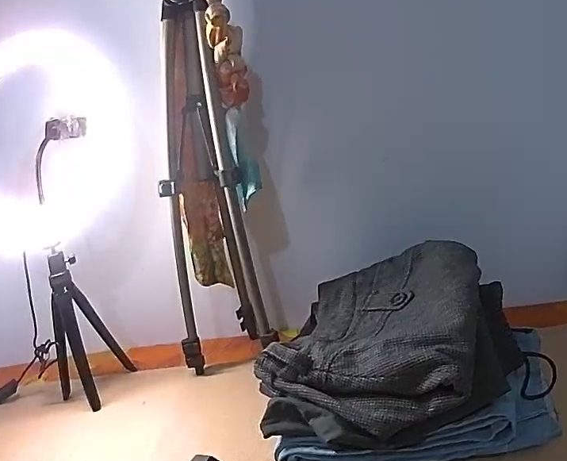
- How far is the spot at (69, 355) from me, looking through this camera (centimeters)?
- Approximately 64.9 cm.
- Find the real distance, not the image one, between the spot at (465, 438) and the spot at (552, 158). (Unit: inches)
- Approximately 16.0 in.
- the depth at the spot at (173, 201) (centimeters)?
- Approximately 57.3 cm.
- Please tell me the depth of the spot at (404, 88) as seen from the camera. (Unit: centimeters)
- Approximately 58.6 cm.
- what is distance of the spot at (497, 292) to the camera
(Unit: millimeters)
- Approximately 470 mm.
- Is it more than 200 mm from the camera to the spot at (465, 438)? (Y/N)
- Y.
